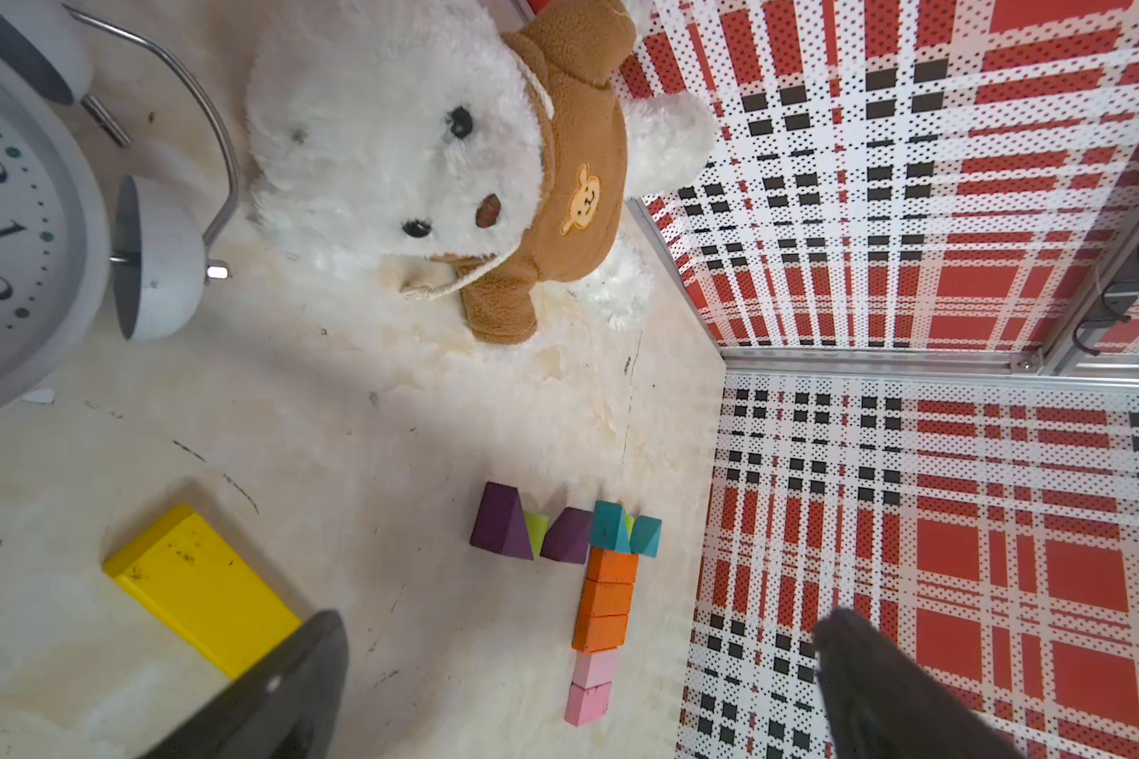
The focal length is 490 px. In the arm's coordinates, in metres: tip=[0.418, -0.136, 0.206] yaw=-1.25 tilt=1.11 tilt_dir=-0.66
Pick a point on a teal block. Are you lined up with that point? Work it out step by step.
Teal block: at (608, 515)
Spot straight below the gripper: (184, 518)
Error right in the picture ≈ 0.342 m
Error up in the picture ≈ -0.069 m
Picture right, in the arm's axes = (cos(yaw), sin(yaw)) = (cos(-1.25), sin(-1.25)) = (0.315, -0.949)
Picture up, in the arm's axes = (-sin(yaw), cos(yaw)) = (0.949, 0.315)
Move = error right * picture right + error up * picture up = 0.342 * (0.315, -0.949) + (-0.069) * (0.949, 0.315) = (0.042, -0.346) m
New position = tip + move = (0.418, -0.136) + (0.042, -0.346) = (0.460, -0.482) m
Distance to move = sqrt(0.042^2 + (-0.346)^2) = 0.349 m
Lined up (within 0.02 m)? 0.349 >= 0.02, so no
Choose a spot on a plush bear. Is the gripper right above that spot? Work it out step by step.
Plush bear: at (451, 141)
Spot straight below the gripper: (184, 518)
Error right in the picture ≈ 0.055 m
Error up in the picture ≈ 0.139 m
Picture right, in the arm's axes = (cos(yaw), sin(yaw)) = (cos(-1.25), sin(-1.25)) = (0.315, -0.949)
Picture up, in the arm's axes = (-sin(yaw), cos(yaw)) = (0.949, 0.315)
Move = error right * picture right + error up * picture up = 0.055 * (0.315, -0.949) + 0.139 * (0.949, 0.315) = (0.149, -0.008) m
New position = tip + move = (0.418, -0.136) + (0.149, -0.008) = (0.567, -0.144) m
Distance to move = sqrt(0.149^2 + (-0.008)^2) = 0.149 m
Lined up (within 0.02 m)? 0.149 >= 0.02, so no
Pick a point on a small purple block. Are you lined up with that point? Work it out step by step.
Small purple block: at (570, 533)
Spot straight below the gripper: (184, 518)
Error right in the picture ≈ 0.272 m
Error up in the picture ≈ -0.069 m
Picture right, in the arm's axes = (cos(yaw), sin(yaw)) = (cos(-1.25), sin(-1.25)) = (0.315, -0.949)
Picture up, in the arm's axes = (-sin(yaw), cos(yaw)) = (0.949, 0.315)
Move = error right * picture right + error up * picture up = 0.272 * (0.315, -0.949) + (-0.069) * (0.949, 0.315) = (0.020, -0.280) m
New position = tip + move = (0.418, -0.136) + (0.020, -0.280) = (0.438, -0.416) m
Distance to move = sqrt(0.020^2 + (-0.280)^2) = 0.281 m
Lined up (within 0.02 m)? 0.281 >= 0.02, so no
